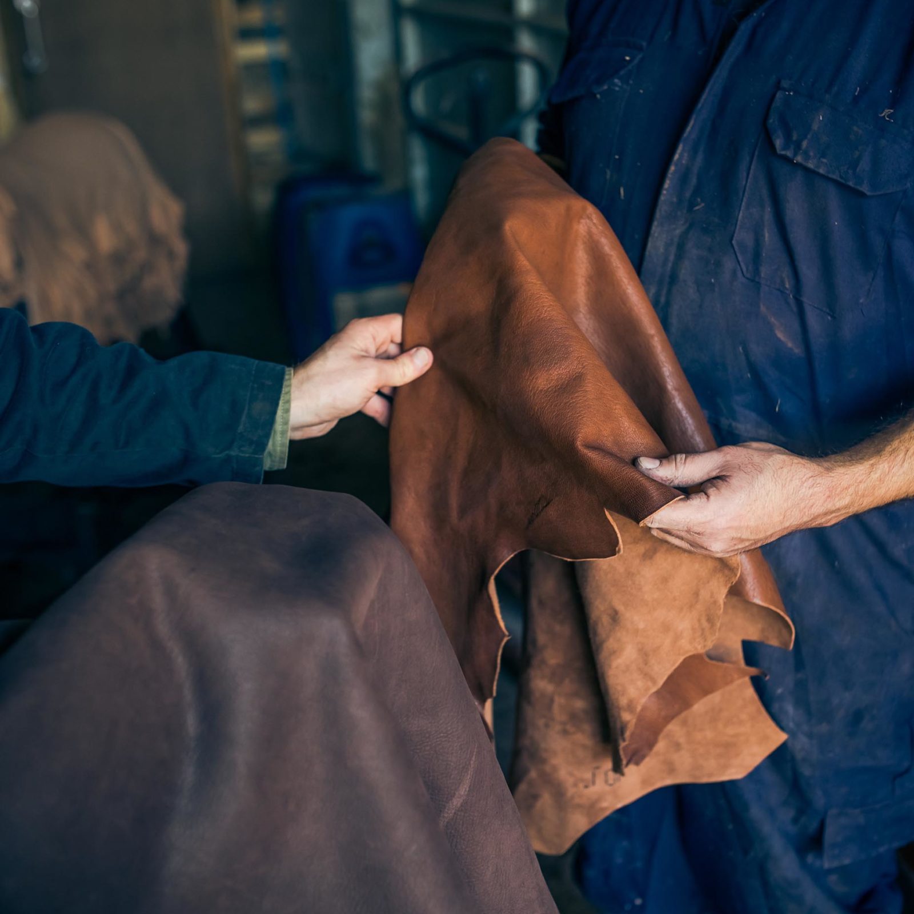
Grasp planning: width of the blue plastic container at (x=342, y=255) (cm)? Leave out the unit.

33

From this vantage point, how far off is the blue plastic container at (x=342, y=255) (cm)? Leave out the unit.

330

